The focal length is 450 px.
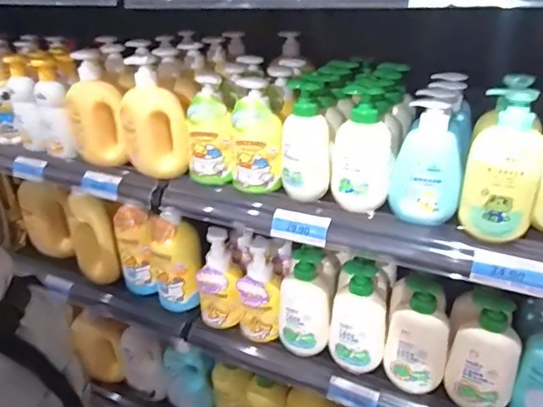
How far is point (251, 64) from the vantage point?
803 millimetres

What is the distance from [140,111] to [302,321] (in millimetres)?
419

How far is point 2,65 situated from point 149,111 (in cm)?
34.3

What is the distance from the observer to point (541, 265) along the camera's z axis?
49.8cm

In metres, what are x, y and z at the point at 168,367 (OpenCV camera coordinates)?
(-0.237, 0.378, 1.029)

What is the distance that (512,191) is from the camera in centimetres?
49.6

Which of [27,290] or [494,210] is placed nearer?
[494,210]

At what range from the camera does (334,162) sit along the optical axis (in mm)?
598

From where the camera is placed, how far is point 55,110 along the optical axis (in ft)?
2.567

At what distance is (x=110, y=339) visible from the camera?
1110 mm

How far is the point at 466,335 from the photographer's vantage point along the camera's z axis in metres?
0.624

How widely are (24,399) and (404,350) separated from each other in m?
0.551

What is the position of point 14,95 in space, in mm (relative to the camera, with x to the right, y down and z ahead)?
(-478, -202, 835)

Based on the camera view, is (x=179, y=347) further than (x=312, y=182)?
Yes

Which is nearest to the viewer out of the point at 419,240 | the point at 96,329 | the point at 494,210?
the point at 494,210

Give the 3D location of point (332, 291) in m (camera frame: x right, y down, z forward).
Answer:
(0.102, 0.146, 0.748)

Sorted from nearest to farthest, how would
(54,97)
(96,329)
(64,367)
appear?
(64,367)
(54,97)
(96,329)

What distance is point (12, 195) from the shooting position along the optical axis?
105.6 cm

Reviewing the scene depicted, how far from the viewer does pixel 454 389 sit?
0.655m

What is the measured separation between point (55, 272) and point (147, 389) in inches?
14.43

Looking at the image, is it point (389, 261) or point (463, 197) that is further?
point (389, 261)

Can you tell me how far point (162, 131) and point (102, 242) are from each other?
0.334 meters

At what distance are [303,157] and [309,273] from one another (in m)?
0.204
